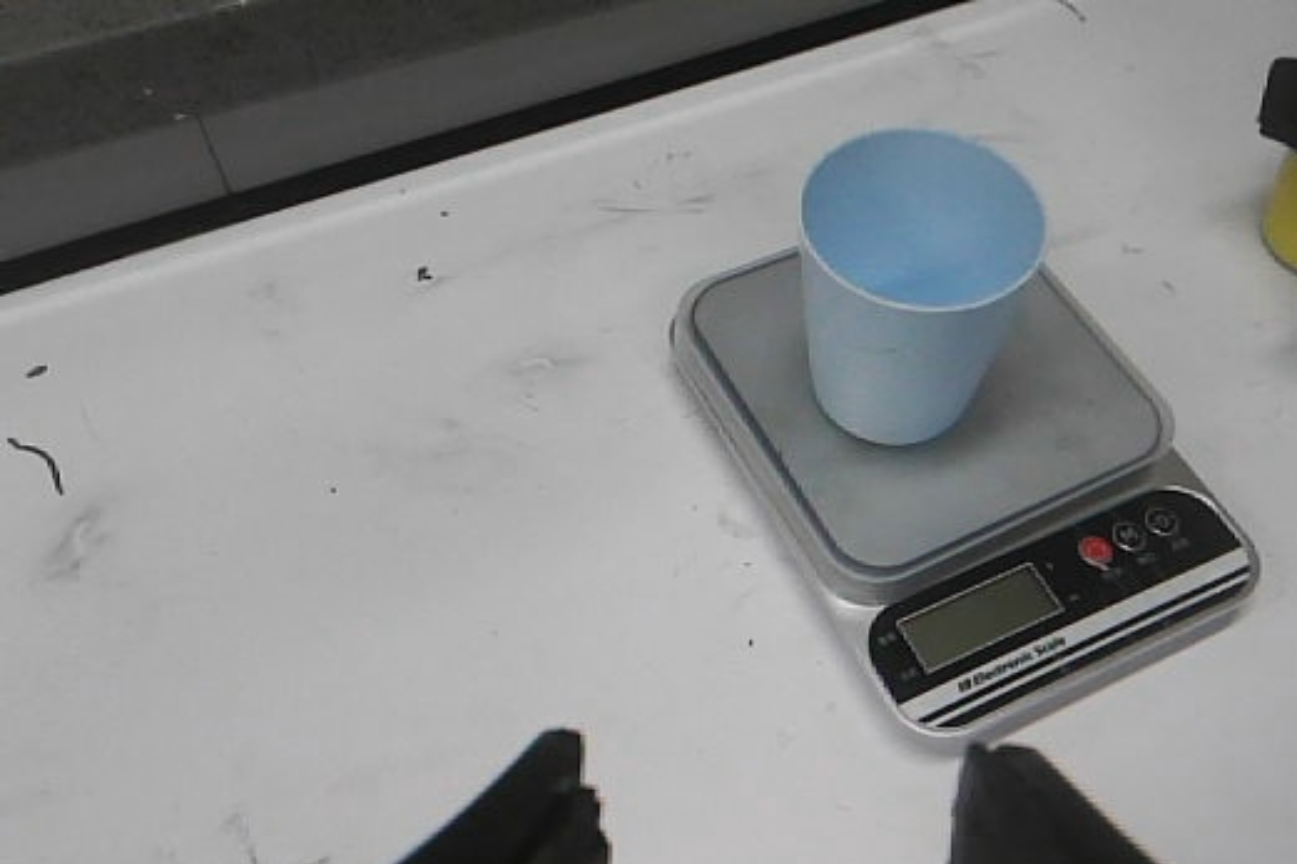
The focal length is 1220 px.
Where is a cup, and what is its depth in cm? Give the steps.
Location: (922, 222)
Edge pixels: (923, 130), (923, 439)
Size in the image = 439 - 130 = 309 px
True size: about 9.9 cm
Depth = focal length * true size / size in the image = 1220 * 9.9 / 309 = 39.1 cm
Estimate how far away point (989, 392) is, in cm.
44.0
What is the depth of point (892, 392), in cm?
39.0
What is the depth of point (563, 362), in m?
0.48
